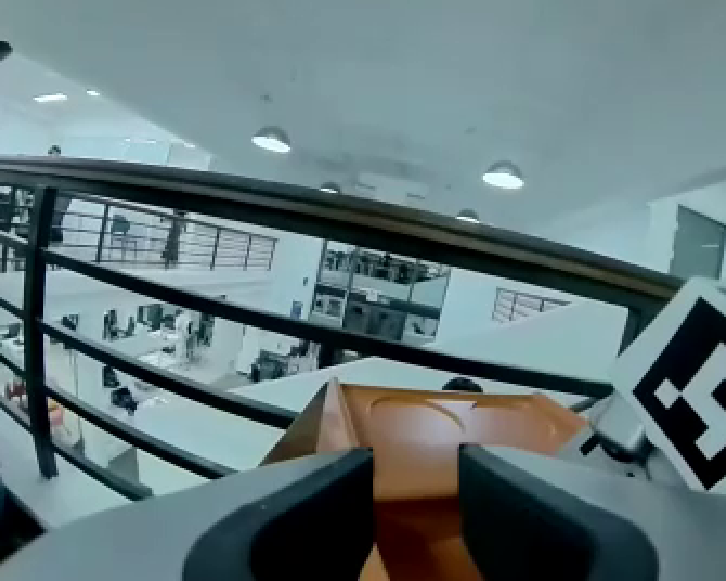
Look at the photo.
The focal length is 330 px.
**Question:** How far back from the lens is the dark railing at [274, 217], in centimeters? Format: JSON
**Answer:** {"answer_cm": 52.2}

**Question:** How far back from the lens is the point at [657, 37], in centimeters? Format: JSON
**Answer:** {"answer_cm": 157.6}

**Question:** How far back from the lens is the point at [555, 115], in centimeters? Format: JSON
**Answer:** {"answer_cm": 303.4}

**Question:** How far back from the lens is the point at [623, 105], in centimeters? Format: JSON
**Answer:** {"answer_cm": 227.6}

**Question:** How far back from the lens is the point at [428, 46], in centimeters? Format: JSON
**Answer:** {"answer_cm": 267.1}

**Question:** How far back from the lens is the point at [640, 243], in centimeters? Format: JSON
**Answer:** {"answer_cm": 257.7}

